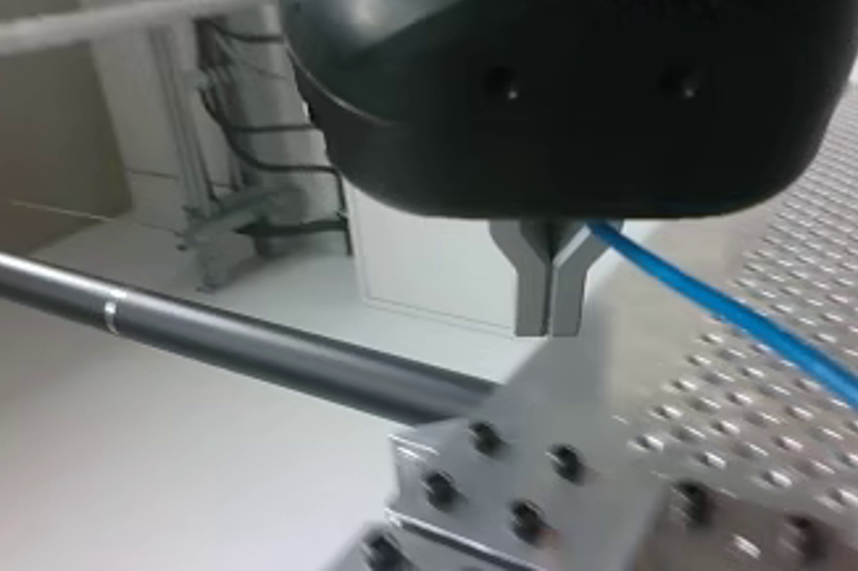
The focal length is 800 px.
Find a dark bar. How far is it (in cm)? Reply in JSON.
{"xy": [372, 380], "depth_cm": 37.1}
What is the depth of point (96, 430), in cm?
147.9
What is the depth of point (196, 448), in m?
1.405
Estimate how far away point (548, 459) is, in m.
0.262
